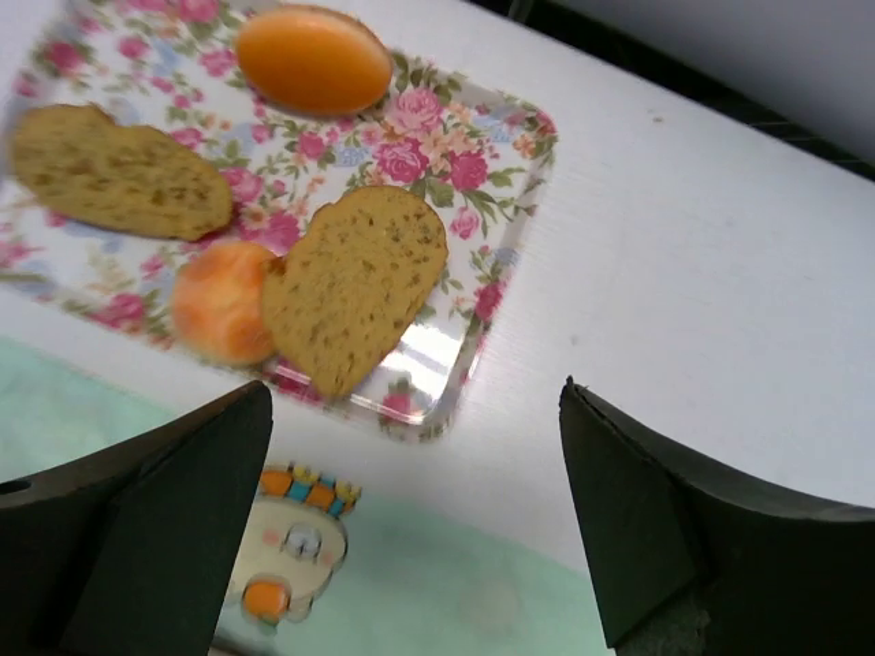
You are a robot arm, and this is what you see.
Q: Which side of the wedge slice near <356, 280>, right or left, should a spoon go if it must sit between the wedge slice near <356, 280> and the loaf near <120, 174> in the picture? Return JSON.
A: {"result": "left"}
Q: For a person facing the camera, which one is on their left, the loaf near <120, 174> or the wedge slice near <356, 280>? Return JSON.
A: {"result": "the wedge slice"}
Q: If the photo were read like a map with north at the top, which of the loaf near <120, 174> or the wedge slice near <356, 280> would be further north? Return JSON.
A: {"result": "the loaf"}
